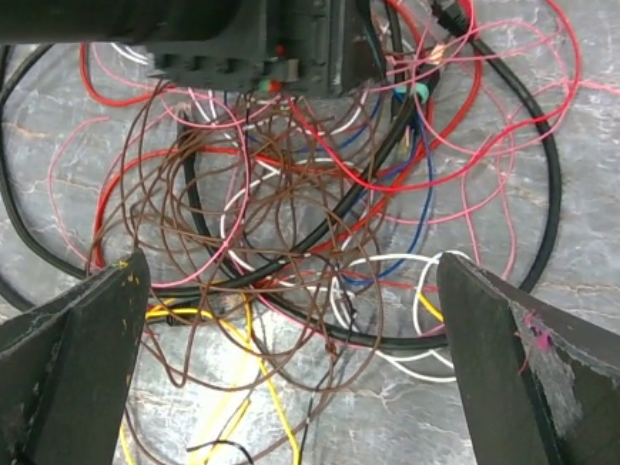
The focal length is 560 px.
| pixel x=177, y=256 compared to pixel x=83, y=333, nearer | Pixel x=83, y=333 |
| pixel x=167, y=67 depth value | 25.8 centimeters |
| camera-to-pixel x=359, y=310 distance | 30.4 centimeters |
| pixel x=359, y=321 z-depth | 30.2 centimeters |
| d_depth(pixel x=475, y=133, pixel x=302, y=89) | 8.2 centimeters |
